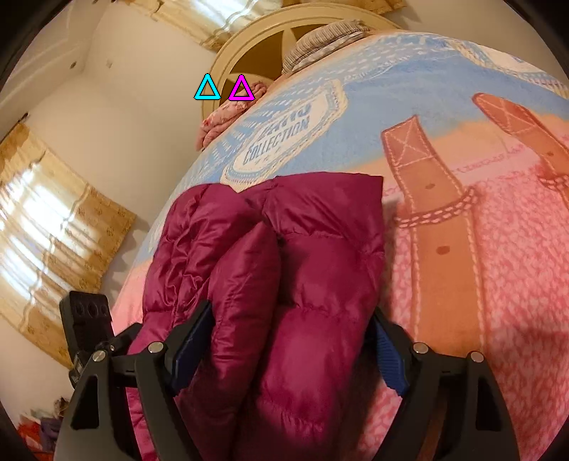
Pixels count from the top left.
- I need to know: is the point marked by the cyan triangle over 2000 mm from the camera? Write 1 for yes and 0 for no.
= 0
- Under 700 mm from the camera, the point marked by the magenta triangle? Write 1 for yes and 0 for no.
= 0
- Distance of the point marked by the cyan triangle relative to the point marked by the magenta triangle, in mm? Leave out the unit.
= 304
